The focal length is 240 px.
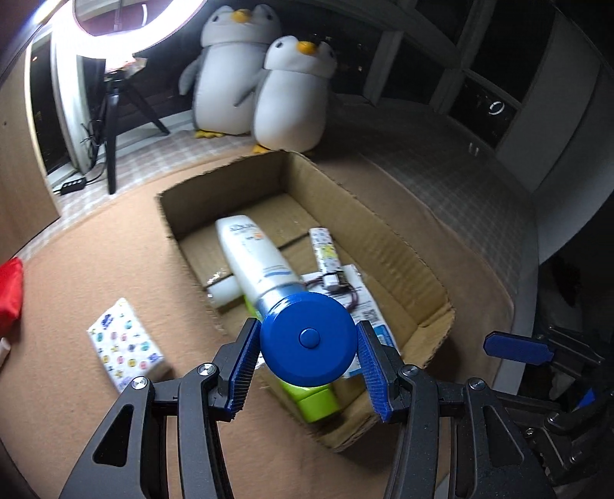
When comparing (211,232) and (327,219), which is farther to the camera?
(327,219)

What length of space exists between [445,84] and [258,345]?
1536 millimetres

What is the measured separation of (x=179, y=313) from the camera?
195 millimetres

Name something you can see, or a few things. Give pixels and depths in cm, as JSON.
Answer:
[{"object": "blue cap", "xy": [309, 337], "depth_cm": 10.6}, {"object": "open cardboard box", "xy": [407, 246], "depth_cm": 21.1}, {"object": "small patterned stick", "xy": [326, 250], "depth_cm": 24.5}, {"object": "patterned tissue pack", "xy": [125, 346], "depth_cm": 13.9}]

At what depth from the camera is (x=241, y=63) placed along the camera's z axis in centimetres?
27.5

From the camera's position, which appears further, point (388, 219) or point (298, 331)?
point (388, 219)

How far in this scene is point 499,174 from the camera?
0.718m

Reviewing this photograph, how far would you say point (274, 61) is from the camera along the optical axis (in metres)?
0.241

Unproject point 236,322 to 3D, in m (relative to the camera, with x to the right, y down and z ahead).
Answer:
(-0.065, 0.054, 0.200)

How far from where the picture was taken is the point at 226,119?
35.0cm

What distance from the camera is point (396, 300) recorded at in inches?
9.46

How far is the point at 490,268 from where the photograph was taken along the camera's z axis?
0.324 m

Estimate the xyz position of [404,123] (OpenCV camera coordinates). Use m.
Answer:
(0.331, -0.477, 0.664)

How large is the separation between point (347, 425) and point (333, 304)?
0.324 ft

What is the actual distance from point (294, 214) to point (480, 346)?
11.73 inches

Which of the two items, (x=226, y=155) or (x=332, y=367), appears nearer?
(x=332, y=367)

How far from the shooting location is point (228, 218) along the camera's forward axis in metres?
0.235

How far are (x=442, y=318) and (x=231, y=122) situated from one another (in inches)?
17.16
